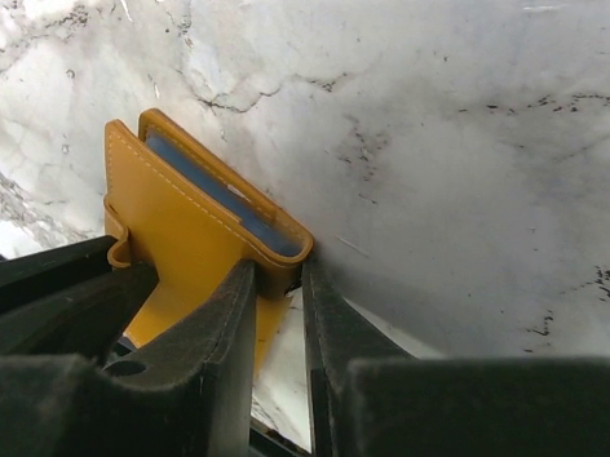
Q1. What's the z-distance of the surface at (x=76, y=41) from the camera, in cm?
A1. 17.3 cm

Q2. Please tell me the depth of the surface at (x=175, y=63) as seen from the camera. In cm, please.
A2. 14.6 cm

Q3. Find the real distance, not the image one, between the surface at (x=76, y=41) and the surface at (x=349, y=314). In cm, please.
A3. 14.1 cm

